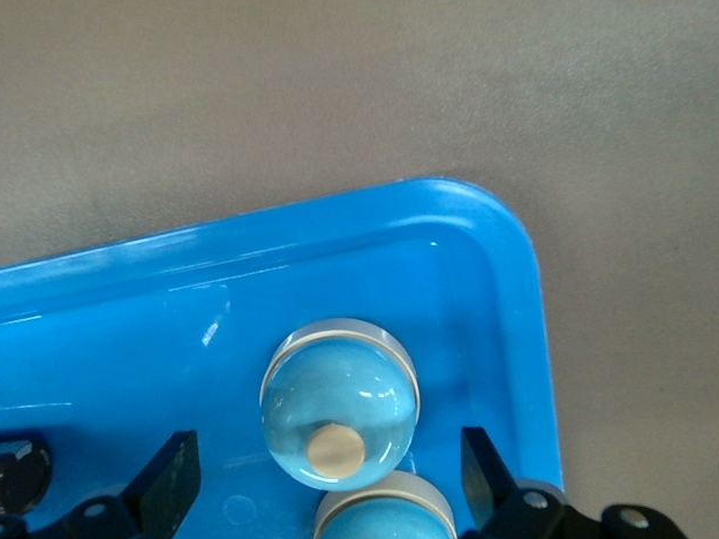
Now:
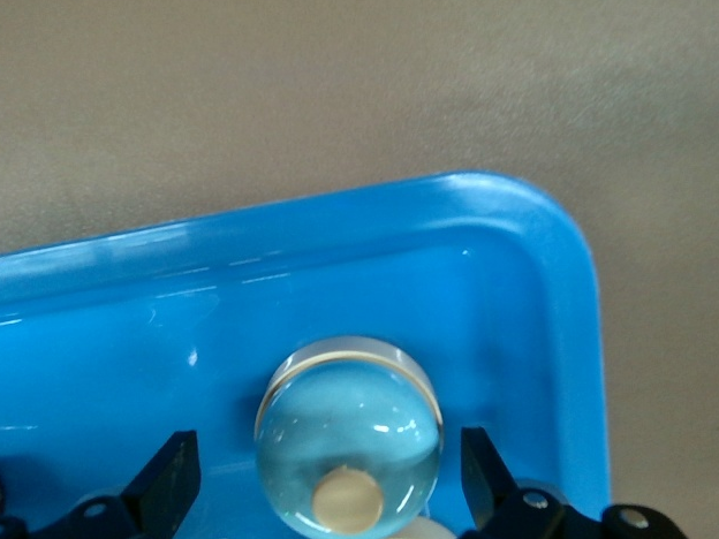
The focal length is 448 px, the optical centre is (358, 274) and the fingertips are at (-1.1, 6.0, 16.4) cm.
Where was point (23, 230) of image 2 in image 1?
[59, 236]
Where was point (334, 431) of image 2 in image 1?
[324, 396]
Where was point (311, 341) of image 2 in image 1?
[307, 323]
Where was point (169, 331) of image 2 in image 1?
[186, 317]
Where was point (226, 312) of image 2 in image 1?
[234, 300]
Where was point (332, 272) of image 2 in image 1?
[323, 263]
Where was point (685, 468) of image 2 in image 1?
[633, 425]
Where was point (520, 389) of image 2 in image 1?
[484, 361]
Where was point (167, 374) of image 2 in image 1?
[184, 355]
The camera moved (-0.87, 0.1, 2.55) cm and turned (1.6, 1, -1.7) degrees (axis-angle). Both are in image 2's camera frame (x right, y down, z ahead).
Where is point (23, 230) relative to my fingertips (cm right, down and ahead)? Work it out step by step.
Match in image 1: (59, 236)
Lens distortion: small
With the camera's turn undone = (59, 236) rotated by (-1.6, -1, 1.7) degrees = (49, 239)
Shift in x = 49 − 23 = 26 px
Pixels from centre = 49 − 358 = -309 px
Depth = (focal length × move right − pixels from centre × move ahead) ÷ shift = (448 × (-0.87) − (-309) × 2.55) ÷ 26 = (-389.76 − (-787.95)) ÷ 26 = 398.19 ÷ 26 = 15.3 cm
Right of the camera ≈ -11.6 cm
Down from the camera ≈ -1.5 cm
Offset = (right, down, depth) − fingertips = (-11.6, -1.5, 15.3) − (-1.1, 6.0, 16.4) = (-10.5, -7.5, -1.1) cm
Between the fingers? no
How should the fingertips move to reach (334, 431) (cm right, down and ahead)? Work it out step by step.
Match in image 1: (324, 396)
Lens distortion: small
With the camera's turn undone = (324, 396) rotated by (-1.6, -1, 1.7) degrees = (312, 409)
Shift in x = 312 − 334 = -22 px
Pixels from centre = 312 − 358 = -46 px
Depth = (focal length × move right − pixels from centre × move ahead) ÷ shift = (448 × (-0.87) − (-46) × 2.55) ÷ (-22) = (-389.76 − (-117.3)) ÷ (-22) = -272.46 ÷ (-22) = 12.4 cm
Right of the camera = (x − centre x) × depth ÷ focal length = (334 − 358) × 12.4 ÷ 448 = -0.7 cm
Down from the camera = (y − centre y) × depth ÷ focal length = (431 − 274) × 12.4 ÷ 448 = 4.3 cm
Offset = (right, down, depth) − fingertips = (-0.7, 4.3, 12.4) − (-1.1, 6.0, 16.4) = (0.4, -1.7, -4.0) cm
Between the fingers? no
